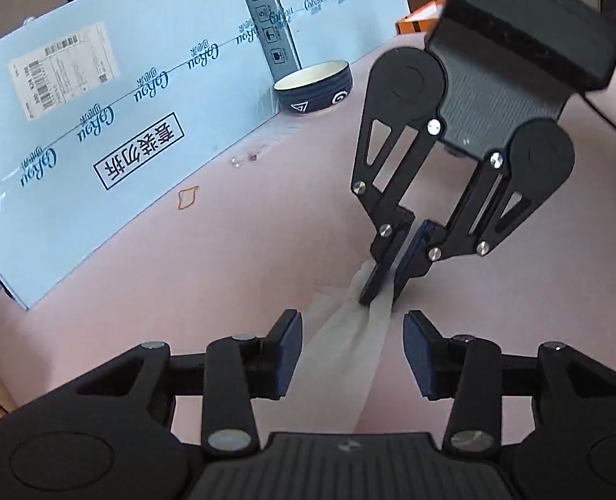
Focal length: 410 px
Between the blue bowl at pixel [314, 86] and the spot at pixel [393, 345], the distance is 15.7 inches.
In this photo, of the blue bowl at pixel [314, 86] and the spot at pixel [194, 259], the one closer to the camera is the spot at pixel [194, 259].
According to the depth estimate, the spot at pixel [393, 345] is 8.8 inches from the camera.
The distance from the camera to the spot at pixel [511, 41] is 6.4 inches.
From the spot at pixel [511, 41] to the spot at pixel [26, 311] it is 20.8 inches.
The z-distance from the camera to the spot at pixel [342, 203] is 14.0 inches.
